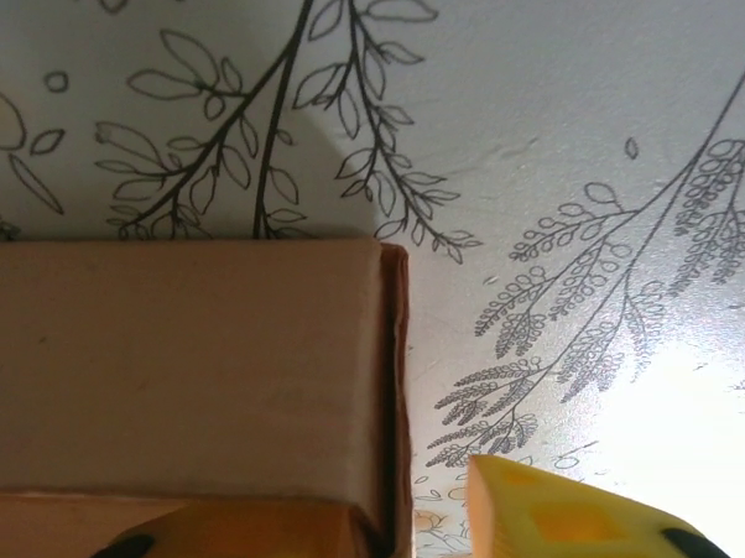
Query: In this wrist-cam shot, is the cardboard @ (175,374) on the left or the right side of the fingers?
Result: left
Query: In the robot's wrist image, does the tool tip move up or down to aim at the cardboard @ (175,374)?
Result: up
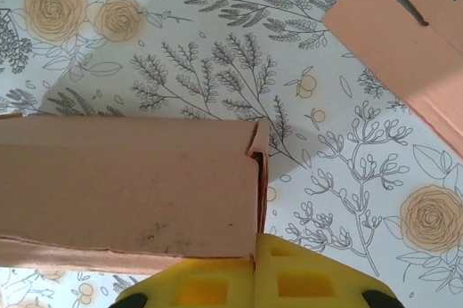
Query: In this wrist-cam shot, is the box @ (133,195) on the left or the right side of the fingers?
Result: left
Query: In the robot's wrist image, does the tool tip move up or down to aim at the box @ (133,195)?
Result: up
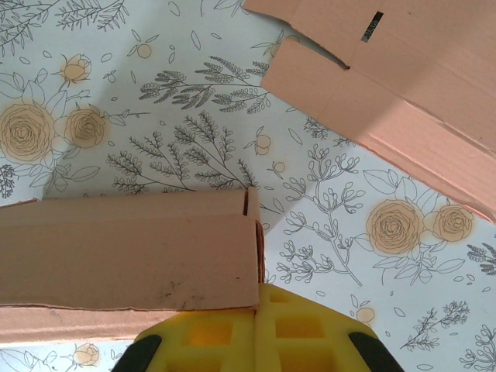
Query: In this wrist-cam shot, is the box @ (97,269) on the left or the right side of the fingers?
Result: left
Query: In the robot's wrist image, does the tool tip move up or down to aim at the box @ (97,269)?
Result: up
